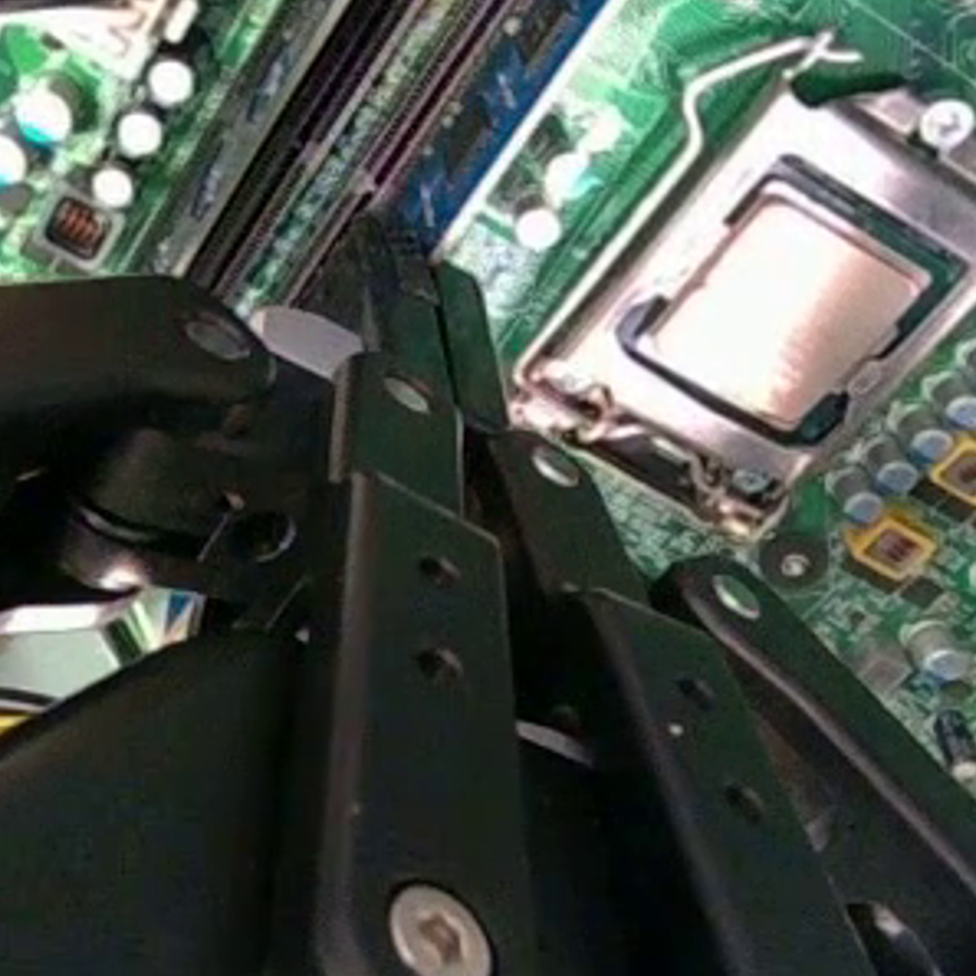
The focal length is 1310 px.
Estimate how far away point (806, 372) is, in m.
0.20
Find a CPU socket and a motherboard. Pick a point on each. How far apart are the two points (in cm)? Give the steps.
CPU socket: pixel (767, 307), depth ≈ 19.2 cm
Motherboard: pixel (846, 34), depth ≈ 17.5 cm
Offset across the image ≈ 3.6 cm
Depth offset = 19.2 − 17.5 = 1.7 cm
Straight-line distance = √(offset across the image² + depth offset²) = √(3.6² + 1.7²) = 4.0 cm
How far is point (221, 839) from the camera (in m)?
0.07
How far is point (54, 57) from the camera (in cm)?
18.0
